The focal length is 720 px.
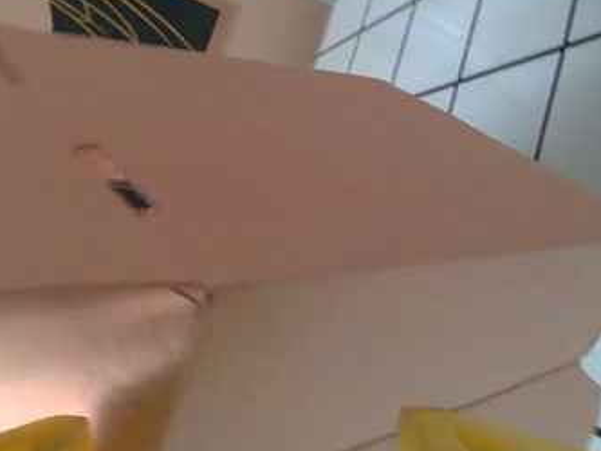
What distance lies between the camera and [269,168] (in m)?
0.14

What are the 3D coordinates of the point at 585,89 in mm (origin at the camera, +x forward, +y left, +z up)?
(390, -150, 73)

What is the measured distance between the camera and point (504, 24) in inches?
18.93

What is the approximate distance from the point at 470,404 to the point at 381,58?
0.51 meters

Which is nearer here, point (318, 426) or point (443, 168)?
point (318, 426)

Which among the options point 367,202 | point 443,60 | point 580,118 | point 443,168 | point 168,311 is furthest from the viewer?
point 443,60

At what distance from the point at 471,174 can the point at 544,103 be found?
0.26 m

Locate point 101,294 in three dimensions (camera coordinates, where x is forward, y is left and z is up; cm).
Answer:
(8.7, 2.5, -0.9)

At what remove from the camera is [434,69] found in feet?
1.80

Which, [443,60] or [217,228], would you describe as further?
[443,60]

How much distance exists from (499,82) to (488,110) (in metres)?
0.02

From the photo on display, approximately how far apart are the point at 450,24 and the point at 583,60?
6.53 inches

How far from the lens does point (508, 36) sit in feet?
1.55

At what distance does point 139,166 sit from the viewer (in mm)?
119

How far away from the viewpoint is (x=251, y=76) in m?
0.19

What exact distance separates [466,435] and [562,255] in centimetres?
8.6

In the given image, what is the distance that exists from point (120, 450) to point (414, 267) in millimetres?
57

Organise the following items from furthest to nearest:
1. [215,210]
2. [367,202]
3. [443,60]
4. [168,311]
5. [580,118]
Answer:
[443,60]
[580,118]
[367,202]
[215,210]
[168,311]

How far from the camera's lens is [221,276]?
9.8cm

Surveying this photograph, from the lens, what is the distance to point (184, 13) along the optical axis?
0.82 metres

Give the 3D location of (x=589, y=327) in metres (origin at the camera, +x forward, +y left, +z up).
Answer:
(0.194, -0.074, -0.026)

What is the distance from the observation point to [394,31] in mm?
635

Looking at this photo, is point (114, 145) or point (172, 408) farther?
point (114, 145)
